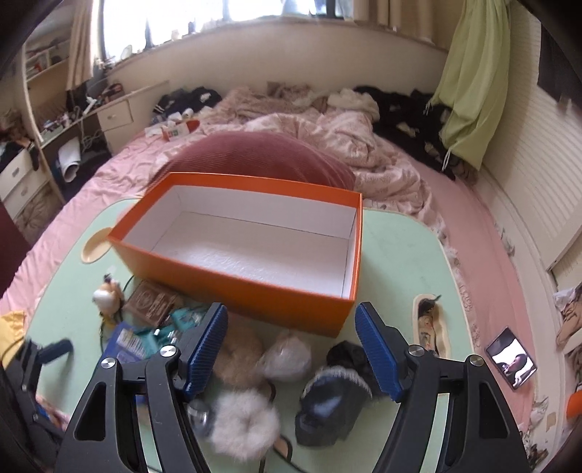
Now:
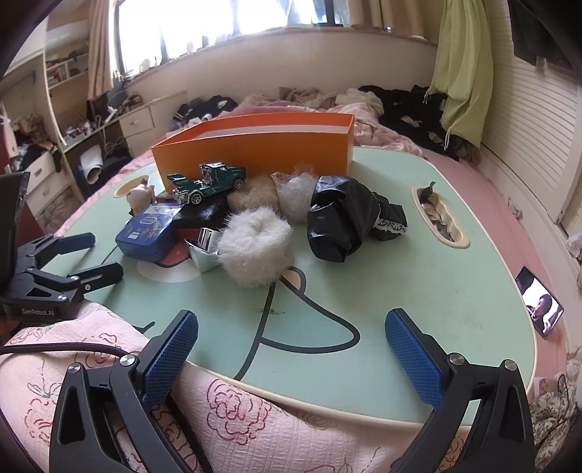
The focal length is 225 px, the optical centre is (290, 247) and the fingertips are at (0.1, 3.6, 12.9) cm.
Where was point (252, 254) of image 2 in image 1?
[247, 455]
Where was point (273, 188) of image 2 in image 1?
[258, 359]
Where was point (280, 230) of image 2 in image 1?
[269, 431]
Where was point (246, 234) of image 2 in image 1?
[238, 433]
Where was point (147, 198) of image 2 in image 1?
[114, 304]
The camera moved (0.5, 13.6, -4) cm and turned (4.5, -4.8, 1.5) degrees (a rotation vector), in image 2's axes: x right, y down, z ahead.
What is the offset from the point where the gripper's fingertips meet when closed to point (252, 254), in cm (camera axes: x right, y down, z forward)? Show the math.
In image 1: (247, 455)
Lens distortion: too large to triangulate
Depth ≈ 12.6 cm
Right of the camera = (x - centre x) * depth / focal length = (252 - 290) * 12.6 / 225 = -2.1 cm
Down from the camera = (y - centre y) * depth / focal length = (254 - 247) * 12.6 / 225 = 0.4 cm
From the fingertips = (right, down, depth) - fingertips = (-2.1, 0.4, 12.6) - (0.1, 3.6, 12.9) = (-2.2, -3.2, -0.3) cm
If I closed now, would that point be between the fingertips? no
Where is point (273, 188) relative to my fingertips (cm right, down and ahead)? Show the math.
In image 1: (258, 359)
Lens distortion: large, but it mostly cancels out here
Corrected for the turn = (258, 359) rotated by (-4.5, 4.8, -1.5) degrees = (279, 382)
Parallax in y = 382 - 188 = 194 px
Pixels from centre = 382 - 247 = 135 px
Depth = (focal length * move down - pixels from centre * move ahead) / parallax = (225 * 13.6 - 135 * (-4)) / 194 = (3060 - (-540)) / 194 = 3600 / 194 = 18.6 cm
Right of the camera ≈ -1.5 cm
Down from the camera ≈ -5.0 cm
From the fingertips = (right, down, depth) - fingertips = (-1.5, -5.0, 18.6) - (0.1, 3.6, 12.9) = (-1.6, -8.6, 5.7) cm
If I closed now, would that point be between the fingertips? no
